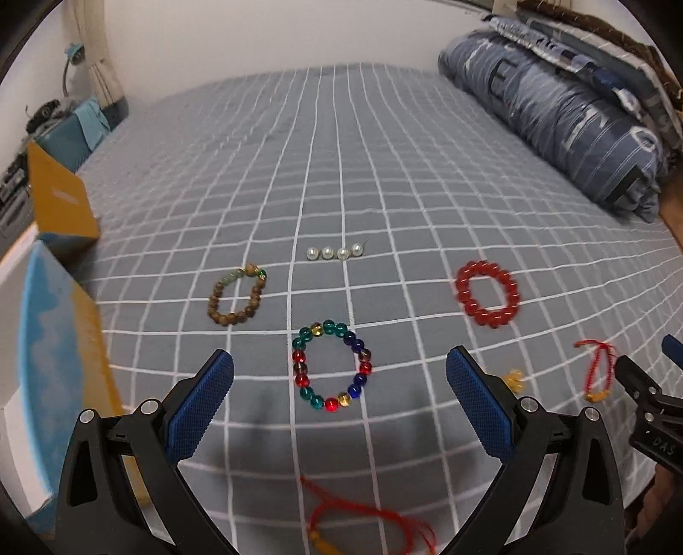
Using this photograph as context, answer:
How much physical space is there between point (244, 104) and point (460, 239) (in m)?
0.75

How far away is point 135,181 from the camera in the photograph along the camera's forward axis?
0.42m

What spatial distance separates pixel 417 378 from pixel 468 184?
31.7cm

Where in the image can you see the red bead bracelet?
[488, 293]

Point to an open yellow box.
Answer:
(64,205)

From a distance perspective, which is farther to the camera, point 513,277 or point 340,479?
point 513,277

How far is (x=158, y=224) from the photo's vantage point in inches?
11.92

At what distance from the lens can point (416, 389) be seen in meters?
0.17

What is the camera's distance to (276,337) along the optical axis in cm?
20.0

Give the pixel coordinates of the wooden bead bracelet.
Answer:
[236, 295]

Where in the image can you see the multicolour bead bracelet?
(332, 366)

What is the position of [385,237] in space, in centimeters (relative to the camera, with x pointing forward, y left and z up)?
(27.2, -4.8, 4.6)

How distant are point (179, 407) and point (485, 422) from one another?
101 millimetres

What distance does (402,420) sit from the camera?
0.16 meters

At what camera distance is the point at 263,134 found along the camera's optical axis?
49.0 centimetres

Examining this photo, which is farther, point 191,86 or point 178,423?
point 191,86

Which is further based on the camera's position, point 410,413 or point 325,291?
point 325,291

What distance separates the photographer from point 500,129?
56.9cm

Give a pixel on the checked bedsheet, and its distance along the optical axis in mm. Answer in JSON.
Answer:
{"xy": [384, 179], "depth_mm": 354}

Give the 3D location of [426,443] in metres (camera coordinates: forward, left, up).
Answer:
(0.149, -0.060, -0.113)

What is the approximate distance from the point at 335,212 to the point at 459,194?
0.600 ft

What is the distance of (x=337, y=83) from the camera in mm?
693
